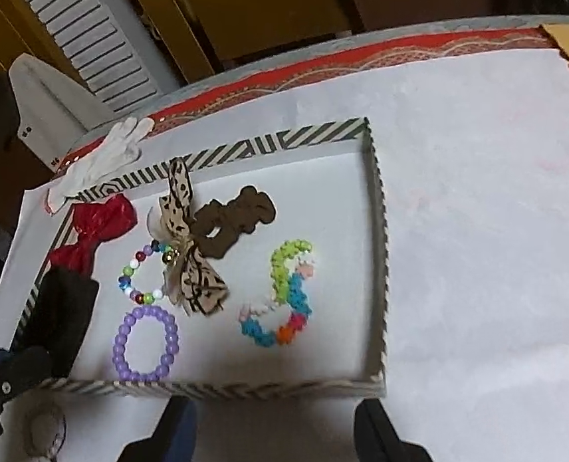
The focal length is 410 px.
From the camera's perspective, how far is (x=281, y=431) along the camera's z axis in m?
0.223

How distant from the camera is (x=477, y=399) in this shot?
0.199 metres

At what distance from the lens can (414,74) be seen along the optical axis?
430 millimetres

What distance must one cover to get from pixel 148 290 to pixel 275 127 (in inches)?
8.66

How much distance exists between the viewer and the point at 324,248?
0.303 m

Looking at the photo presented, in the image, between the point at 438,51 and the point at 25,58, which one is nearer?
the point at 438,51

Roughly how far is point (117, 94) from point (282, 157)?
93.6 cm

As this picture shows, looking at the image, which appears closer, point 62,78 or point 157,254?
point 157,254

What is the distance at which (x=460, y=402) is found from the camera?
0.202 metres

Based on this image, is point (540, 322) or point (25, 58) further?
point (25, 58)

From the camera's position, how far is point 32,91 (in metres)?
0.861

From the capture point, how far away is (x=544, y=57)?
0.392 metres

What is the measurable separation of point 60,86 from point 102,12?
0.231 m

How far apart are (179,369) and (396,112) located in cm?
31.3

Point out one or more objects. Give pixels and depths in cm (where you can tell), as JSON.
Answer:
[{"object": "bright knotted bracelet", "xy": [283, 300]}, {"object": "leopard bow", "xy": [190, 254], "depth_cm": 31.0}, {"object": "striped-rim tray", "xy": [379, 247]}, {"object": "purple bead bracelet", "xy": [145, 344]}]

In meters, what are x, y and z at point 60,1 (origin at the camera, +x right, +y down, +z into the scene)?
(-0.578, -0.648, 0.847)

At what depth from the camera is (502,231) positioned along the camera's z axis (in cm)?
26.6

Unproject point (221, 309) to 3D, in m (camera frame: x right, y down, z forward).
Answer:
(-0.047, 0.058, 0.297)
